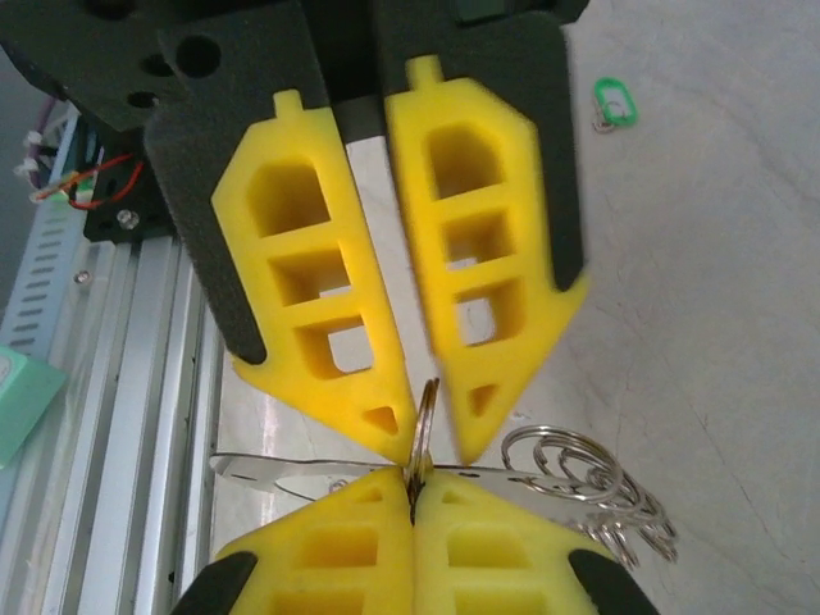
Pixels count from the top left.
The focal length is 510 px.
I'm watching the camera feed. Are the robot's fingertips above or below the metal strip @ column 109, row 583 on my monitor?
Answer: The robot's fingertips appear above the metal strip @ column 109, row 583 in the image.
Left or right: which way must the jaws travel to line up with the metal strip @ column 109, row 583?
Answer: Left, I think.
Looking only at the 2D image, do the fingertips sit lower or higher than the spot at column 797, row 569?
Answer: The fingertips are higher in the 2D image.
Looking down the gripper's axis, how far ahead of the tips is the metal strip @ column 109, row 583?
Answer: 9.4 cm in the pointing direction.
